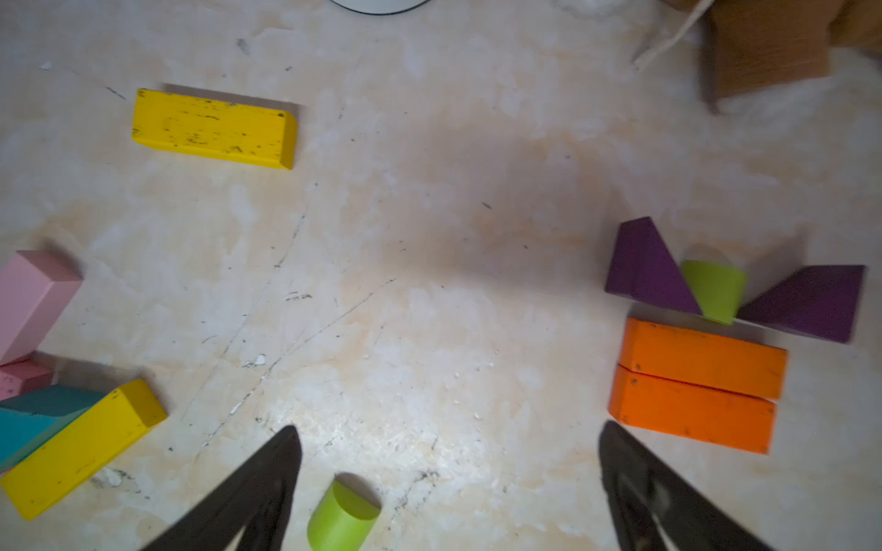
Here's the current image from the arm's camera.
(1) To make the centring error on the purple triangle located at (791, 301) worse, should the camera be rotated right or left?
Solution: Left.
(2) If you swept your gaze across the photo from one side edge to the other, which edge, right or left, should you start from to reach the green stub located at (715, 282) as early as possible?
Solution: Right.
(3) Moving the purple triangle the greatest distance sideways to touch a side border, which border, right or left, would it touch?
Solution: Left.
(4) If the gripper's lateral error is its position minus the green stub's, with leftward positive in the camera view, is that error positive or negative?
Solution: Positive.
